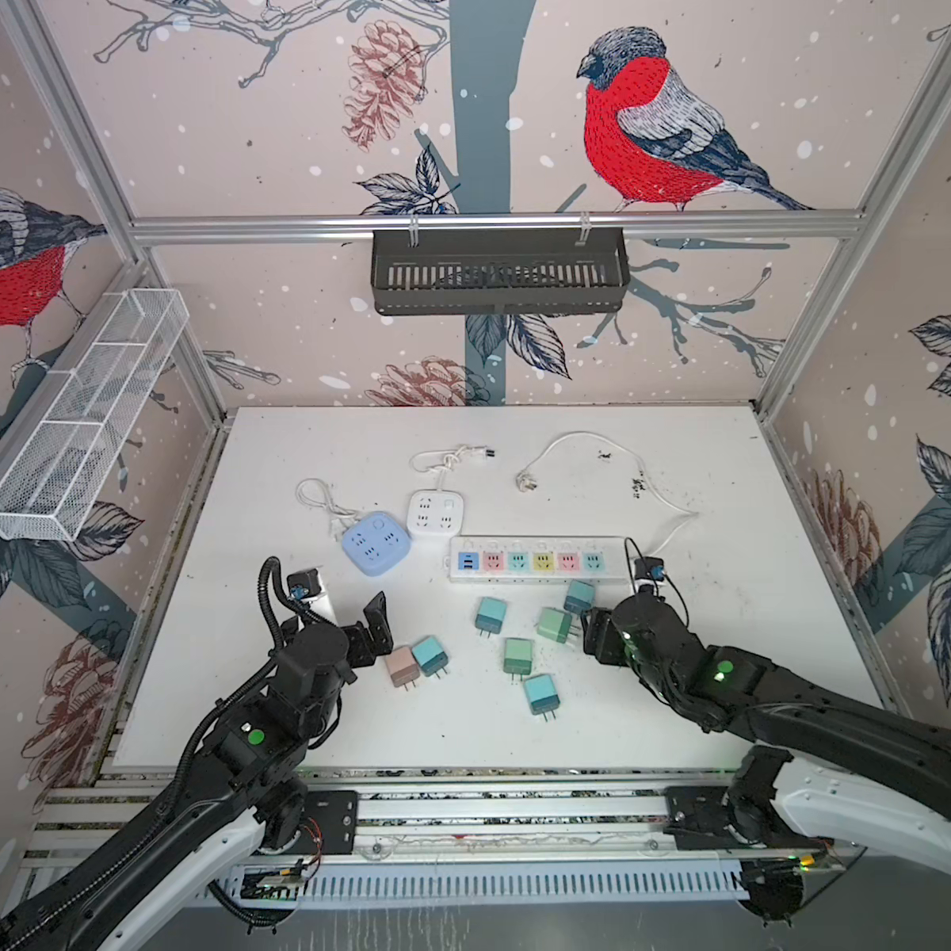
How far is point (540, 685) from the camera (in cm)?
85.0
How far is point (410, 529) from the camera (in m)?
1.013
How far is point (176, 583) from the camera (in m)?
0.989
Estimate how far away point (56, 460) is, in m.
0.746
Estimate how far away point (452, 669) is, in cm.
87.9
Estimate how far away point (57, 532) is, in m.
0.653
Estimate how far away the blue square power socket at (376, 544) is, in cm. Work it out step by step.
Real size ≈ 10.4 cm
Edge pixels: (354, 566), (397, 523)
Size in pixels = sqrt((397 - 354)^2 + (566 - 523)^2) = 61 px
Focal length ≈ 580 px
Distance = focal length * real size / size in pixels = 580 * 10.4 / 61 = 98.9 cm
